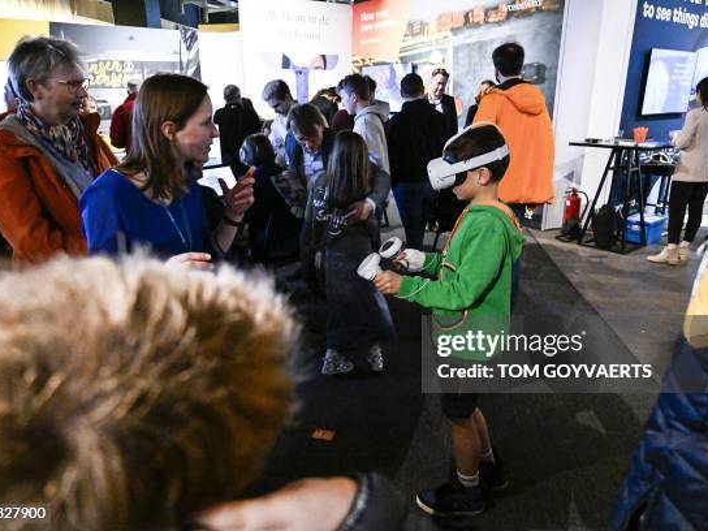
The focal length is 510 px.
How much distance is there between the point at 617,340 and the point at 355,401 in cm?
186

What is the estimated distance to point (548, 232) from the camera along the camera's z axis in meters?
5.99

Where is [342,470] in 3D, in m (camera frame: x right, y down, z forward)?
(-0.05, 0.88, 2.17)

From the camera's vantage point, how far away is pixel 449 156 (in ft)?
5.62

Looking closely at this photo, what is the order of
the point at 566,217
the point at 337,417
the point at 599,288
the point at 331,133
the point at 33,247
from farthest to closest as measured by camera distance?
the point at 566,217
the point at 599,288
the point at 331,133
the point at 337,417
the point at 33,247

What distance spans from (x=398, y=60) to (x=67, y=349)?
8.33 meters

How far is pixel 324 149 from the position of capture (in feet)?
10.4

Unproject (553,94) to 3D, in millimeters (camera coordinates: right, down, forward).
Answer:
(2222, -1904, 5643)

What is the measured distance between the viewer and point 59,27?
654 centimetres

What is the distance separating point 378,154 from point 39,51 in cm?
259

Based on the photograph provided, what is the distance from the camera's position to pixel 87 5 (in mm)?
8107

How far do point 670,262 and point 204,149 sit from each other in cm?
480

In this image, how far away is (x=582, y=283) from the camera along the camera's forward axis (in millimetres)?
4355

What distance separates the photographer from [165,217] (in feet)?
4.77

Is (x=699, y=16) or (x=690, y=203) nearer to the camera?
(x=690, y=203)

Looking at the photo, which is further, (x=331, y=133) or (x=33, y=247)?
(x=331, y=133)

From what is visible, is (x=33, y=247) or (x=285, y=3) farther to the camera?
(x=285, y=3)

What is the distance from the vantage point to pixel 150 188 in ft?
4.62

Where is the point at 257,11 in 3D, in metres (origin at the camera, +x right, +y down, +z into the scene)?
(-1.24, -3.25, 6.45)

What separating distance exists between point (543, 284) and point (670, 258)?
1515 mm

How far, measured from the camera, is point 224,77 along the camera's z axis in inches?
310

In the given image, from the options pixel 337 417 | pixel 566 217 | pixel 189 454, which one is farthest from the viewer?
pixel 566 217

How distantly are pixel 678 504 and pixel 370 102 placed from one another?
3.93 metres
